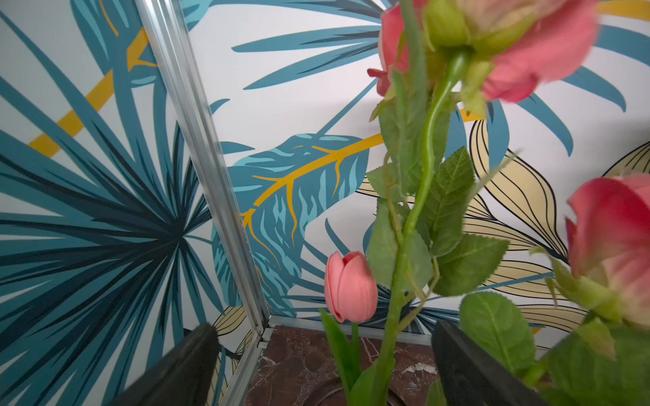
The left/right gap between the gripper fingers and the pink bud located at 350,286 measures 0.6 inches to the right.
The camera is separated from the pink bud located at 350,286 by 5.6 inches.
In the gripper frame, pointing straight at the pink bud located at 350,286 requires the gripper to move down.
